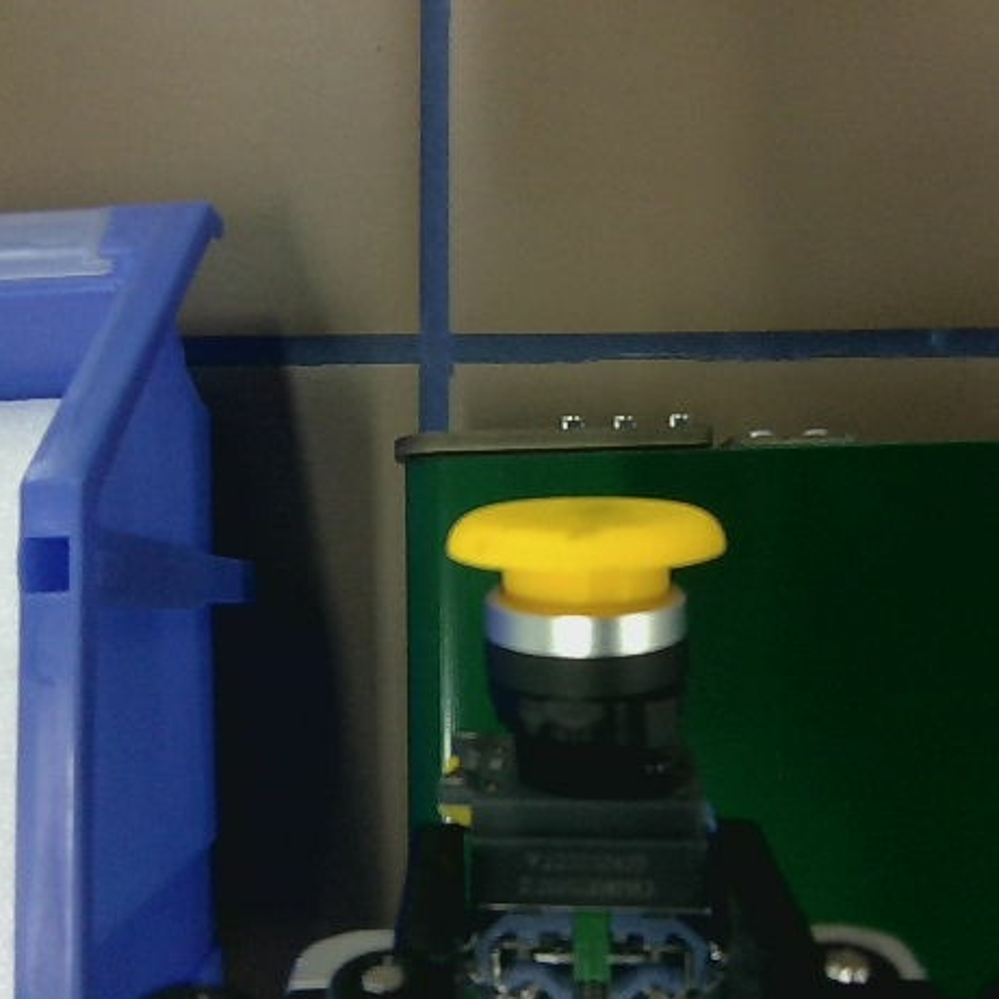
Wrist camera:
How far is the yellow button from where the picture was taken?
about 14.1 cm
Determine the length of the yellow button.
about 4.0 cm
